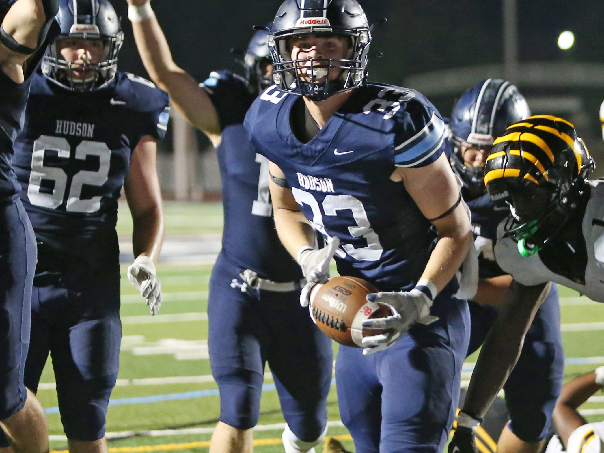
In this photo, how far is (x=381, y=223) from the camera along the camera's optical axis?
279 inches

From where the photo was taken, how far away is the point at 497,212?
10210 millimetres

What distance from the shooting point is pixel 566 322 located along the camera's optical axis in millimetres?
23805

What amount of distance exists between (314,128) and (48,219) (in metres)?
2.39

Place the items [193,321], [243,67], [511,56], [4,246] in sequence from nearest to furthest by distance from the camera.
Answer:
[4,246], [243,67], [193,321], [511,56]

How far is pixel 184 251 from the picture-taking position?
41128 millimetres

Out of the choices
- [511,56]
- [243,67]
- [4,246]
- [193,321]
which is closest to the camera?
[4,246]

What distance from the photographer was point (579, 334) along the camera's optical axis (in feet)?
72.9

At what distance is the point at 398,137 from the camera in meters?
6.84

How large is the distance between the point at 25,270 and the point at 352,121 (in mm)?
1944

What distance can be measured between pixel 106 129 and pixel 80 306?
2.12 ft

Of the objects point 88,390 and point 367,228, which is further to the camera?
point 88,390

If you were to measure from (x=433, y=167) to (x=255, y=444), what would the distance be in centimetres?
744

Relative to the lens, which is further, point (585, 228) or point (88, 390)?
point (88, 390)

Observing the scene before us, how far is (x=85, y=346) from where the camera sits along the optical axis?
9.25 meters

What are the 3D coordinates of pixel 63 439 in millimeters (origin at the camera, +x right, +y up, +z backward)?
(-1332, -1193, -14721)

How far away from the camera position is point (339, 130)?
7006 mm

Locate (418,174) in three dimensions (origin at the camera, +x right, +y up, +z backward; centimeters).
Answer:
(30, 14, -688)

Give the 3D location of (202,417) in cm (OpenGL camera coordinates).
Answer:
(-60, -115, -1581)

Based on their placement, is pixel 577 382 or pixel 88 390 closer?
pixel 88 390

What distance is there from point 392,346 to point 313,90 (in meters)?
0.75

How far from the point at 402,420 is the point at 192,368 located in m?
13.1

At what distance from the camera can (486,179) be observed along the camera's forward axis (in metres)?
7.41
